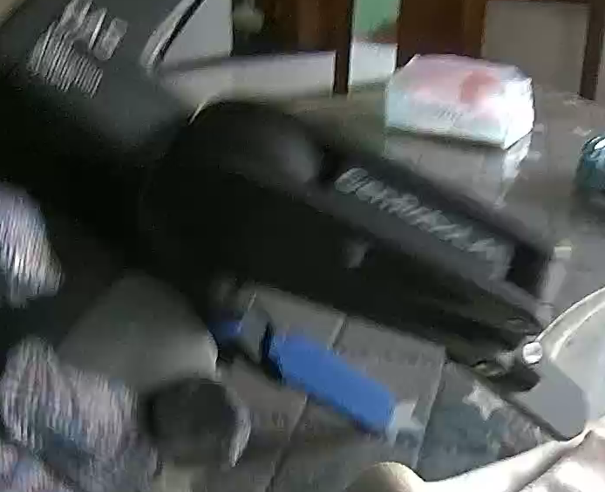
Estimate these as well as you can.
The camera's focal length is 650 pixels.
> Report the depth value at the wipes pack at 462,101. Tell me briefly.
Around 0.580 m.
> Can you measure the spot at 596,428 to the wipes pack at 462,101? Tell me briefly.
0.404 m or so.
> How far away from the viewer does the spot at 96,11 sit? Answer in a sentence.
I'd estimate 0.133 m.
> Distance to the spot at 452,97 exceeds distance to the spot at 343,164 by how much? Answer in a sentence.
The spot at 452,97 sits 0.454 m further back.
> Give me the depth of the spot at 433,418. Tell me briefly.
Looks like 0.266 m.
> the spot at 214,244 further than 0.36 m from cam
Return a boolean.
False
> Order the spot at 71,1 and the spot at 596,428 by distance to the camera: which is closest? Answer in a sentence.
It's the spot at 71,1.
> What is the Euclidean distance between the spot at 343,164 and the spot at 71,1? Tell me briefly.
Somewhere around 0.072 m.
